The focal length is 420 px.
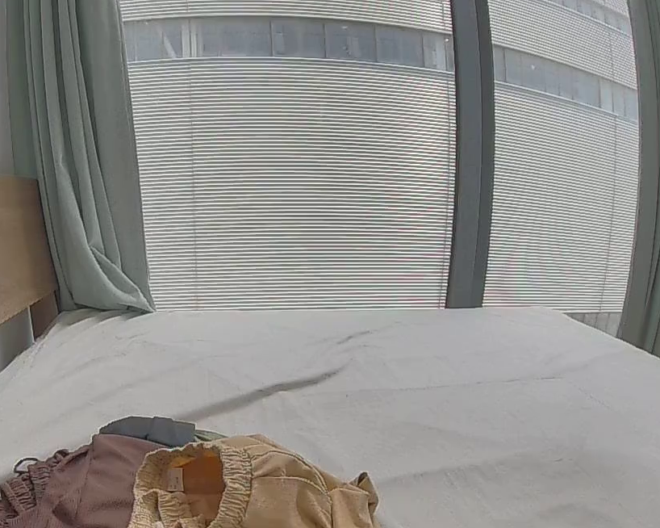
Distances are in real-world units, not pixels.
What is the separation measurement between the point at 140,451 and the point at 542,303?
1.864 meters

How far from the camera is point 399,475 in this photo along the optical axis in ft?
1.882

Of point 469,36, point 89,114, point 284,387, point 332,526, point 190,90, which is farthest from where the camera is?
point 469,36

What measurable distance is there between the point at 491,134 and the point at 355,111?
549 mm

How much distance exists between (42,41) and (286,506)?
1457mm

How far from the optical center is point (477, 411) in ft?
2.632

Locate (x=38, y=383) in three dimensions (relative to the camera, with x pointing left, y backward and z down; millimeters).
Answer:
(586, -686, 234)

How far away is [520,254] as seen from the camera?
1.821m

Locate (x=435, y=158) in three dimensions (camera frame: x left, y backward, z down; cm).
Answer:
(-43.3, -175.4, -42.5)

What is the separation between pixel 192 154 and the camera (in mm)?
1414

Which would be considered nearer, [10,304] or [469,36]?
[10,304]

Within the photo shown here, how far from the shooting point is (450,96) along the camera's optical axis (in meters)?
1.756

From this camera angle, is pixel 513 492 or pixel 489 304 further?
pixel 489 304

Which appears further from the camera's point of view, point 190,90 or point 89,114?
point 190,90

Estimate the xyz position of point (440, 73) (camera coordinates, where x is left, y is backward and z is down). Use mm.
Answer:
(-477, -1731, -773)

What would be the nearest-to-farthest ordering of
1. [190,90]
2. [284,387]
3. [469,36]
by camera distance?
[284,387]
[190,90]
[469,36]

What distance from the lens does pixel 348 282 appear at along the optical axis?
1663 mm

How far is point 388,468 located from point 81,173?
46.78 inches

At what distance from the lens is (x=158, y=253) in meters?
1.398

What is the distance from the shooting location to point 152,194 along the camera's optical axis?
1.375 meters

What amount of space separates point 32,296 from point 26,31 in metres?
0.882

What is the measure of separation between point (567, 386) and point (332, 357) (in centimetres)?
57.5

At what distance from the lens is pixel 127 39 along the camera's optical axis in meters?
1.304
